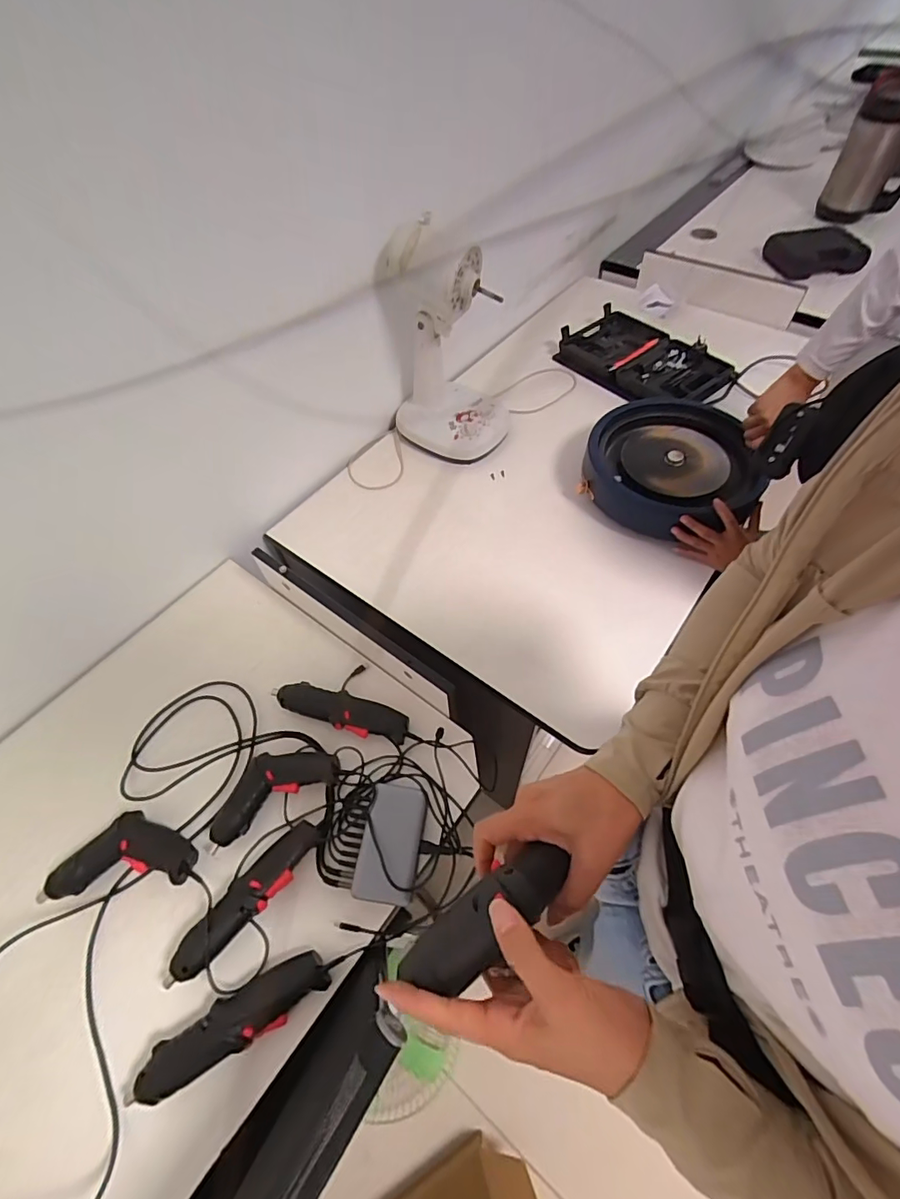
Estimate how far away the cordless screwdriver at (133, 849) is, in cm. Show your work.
Edges: (48, 875), (198, 856)
Real size across the view ≈ 19.3 cm
Size in pixels = √((198 - 48)² + (875 - 856)²) = 151 px
Focal length ≈ 490 px
Depth = focal length × real size / size in pixels = 490 × 19.3 / 151 = 62.6 cm
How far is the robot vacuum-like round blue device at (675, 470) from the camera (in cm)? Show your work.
Edges: (583, 478), (768, 480)
Real size across the view ≈ 33.3 cm
Size in pixels = √((768 - 583)² + (480 - 478)²) = 185 px
Depth = focal length × real size / size in pixels = 490 × 33.3 / 185 = 88.2 cm
